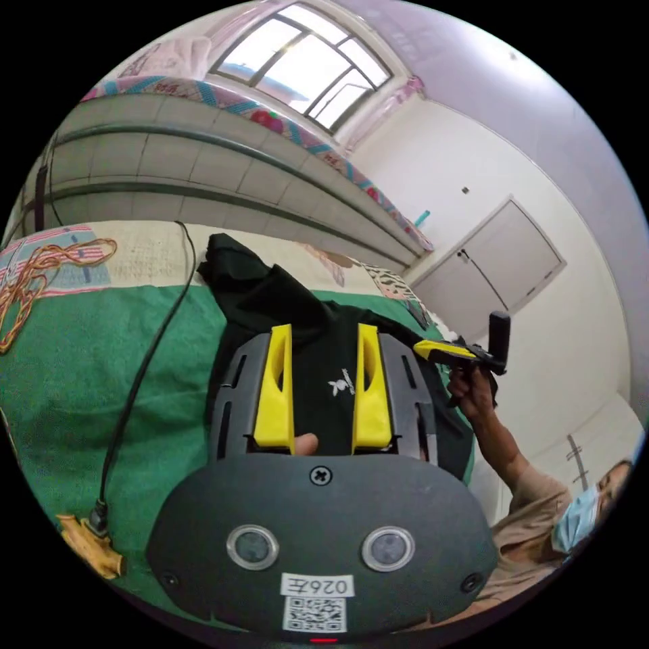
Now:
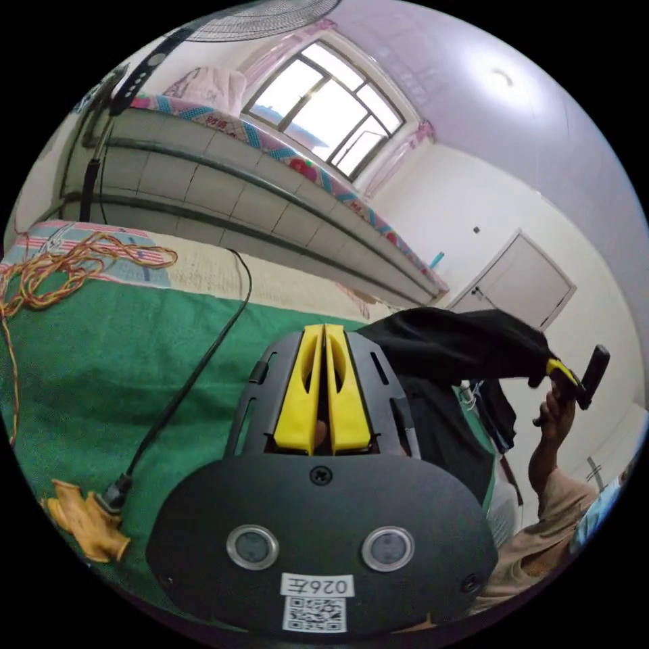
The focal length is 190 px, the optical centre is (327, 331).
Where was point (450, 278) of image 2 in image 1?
[435, 238]
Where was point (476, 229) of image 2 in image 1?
[465, 189]
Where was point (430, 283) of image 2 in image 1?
[414, 242]
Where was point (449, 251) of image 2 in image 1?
[436, 209]
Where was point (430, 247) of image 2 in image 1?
[416, 204]
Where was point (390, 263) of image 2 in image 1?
[371, 221]
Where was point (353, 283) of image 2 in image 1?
[328, 244]
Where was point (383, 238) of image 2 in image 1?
[363, 193]
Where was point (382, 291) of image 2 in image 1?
[361, 251]
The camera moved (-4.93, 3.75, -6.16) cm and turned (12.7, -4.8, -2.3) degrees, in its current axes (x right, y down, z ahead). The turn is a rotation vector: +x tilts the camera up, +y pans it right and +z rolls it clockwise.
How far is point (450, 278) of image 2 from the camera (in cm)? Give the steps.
Match in image 1: (435, 238)
Lens distortion: too large to triangulate
Estimated depth: about 261.2 cm
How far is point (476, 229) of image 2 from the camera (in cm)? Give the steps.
Match in image 1: (465, 189)
Lens distortion: too large to triangulate
Estimated depth: about 225.3 cm
